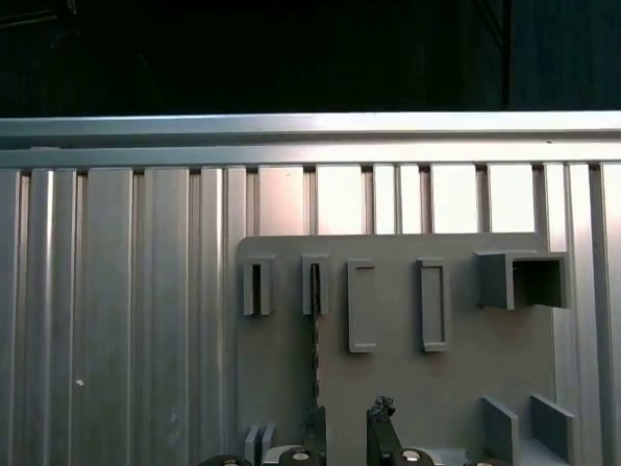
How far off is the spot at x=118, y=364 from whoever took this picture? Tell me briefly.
In camera coordinates, the spot at x=118, y=364 has a depth of 10.9 in.
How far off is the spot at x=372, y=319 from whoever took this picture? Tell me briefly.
In camera coordinates, the spot at x=372, y=319 has a depth of 10.4 in.
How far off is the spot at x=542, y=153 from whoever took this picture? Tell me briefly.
In camera coordinates, the spot at x=542, y=153 has a depth of 11.2 in.
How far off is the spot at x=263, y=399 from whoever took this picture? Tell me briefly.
In camera coordinates, the spot at x=263, y=399 has a depth of 10.6 in.
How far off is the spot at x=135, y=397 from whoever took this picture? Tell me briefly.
In camera coordinates, the spot at x=135, y=397 has a depth of 10.8 in.
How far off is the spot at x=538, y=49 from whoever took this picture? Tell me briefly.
In camera coordinates, the spot at x=538, y=49 has a depth of 43.1 in.
